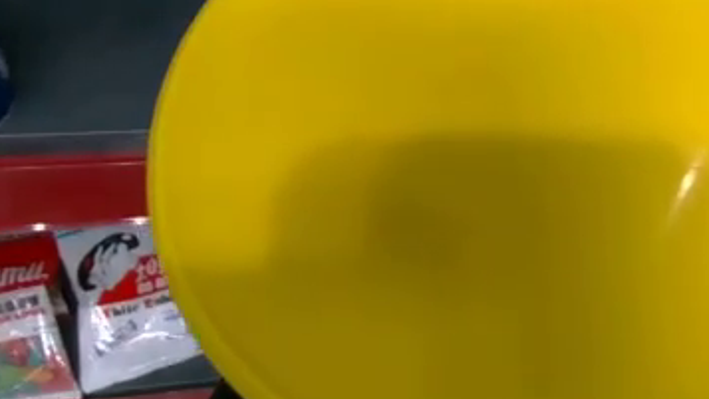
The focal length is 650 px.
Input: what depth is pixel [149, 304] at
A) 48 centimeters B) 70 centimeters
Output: B)
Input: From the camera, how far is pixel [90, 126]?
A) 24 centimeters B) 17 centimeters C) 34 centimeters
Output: C)
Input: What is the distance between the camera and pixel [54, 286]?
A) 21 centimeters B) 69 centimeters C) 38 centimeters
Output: B)
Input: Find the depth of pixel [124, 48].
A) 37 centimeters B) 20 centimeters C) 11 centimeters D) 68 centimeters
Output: A)
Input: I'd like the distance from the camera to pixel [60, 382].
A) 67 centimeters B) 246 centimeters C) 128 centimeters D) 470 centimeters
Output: A)
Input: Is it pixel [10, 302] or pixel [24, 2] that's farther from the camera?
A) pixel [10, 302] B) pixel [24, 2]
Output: A)
